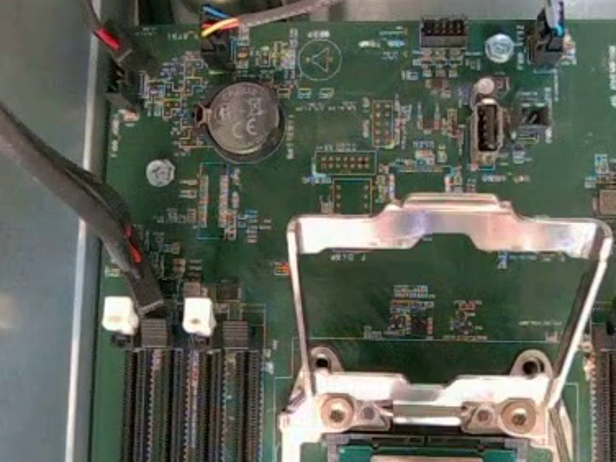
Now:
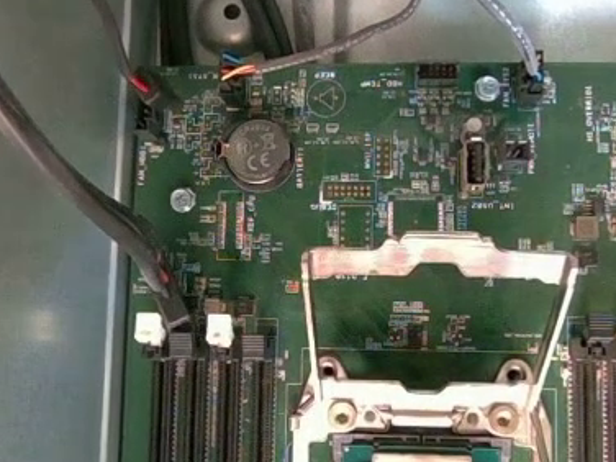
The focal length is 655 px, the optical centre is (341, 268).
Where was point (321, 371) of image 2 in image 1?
[314, 362]
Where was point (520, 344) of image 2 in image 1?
[537, 333]
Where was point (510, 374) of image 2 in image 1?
[526, 366]
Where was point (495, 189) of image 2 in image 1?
[508, 159]
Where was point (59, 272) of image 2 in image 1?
[13, 248]
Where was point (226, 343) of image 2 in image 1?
[206, 330]
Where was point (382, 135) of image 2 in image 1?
[382, 100]
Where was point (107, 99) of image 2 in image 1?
[73, 57]
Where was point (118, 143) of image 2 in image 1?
[88, 108]
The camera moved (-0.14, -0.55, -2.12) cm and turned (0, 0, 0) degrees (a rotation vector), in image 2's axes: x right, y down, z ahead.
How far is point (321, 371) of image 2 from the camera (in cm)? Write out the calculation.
Match in image 1: (314, 362)
Lens distortion: small
Corrected for the turn = (314, 362) rotated by (0, 0, 0) degrees = (314, 362)
Parallax in y = 362 − 371 = -9 px, too small to triangulate
Estimated depth ≈ 19.1 cm
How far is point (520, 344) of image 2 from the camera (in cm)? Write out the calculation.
Match in image 1: (537, 333)
Lens distortion: small
Corrected for the turn = (537, 333) rotated by (0, 0, 0) degrees = (537, 333)
Parallax in x = 537 − 520 = 17 px
Pixels from centre = 537 − 341 = 196 px
Depth = (focal length × move right − pixels from centre × move ahead) / parallax = (655 × (-0.14) − 196 × (-2.12)) / 17 = (-91.7 − (-415.52)) / 17 = 323.82 / 17 = 19.0 cm
